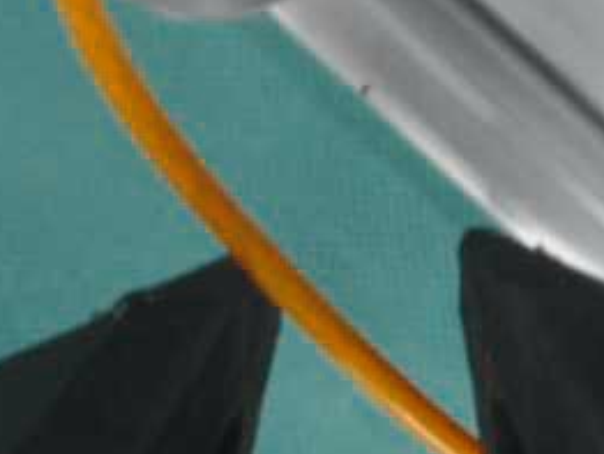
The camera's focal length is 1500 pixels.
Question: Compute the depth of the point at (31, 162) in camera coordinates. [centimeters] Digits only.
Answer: 21.3

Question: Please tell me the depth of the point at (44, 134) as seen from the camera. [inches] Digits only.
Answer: 8.3

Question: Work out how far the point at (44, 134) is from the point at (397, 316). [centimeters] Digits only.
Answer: 5.6

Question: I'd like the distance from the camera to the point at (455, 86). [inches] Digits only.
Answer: 6.8

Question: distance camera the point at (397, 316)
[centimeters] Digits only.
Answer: 21.4

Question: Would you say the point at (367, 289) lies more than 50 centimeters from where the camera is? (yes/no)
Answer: no

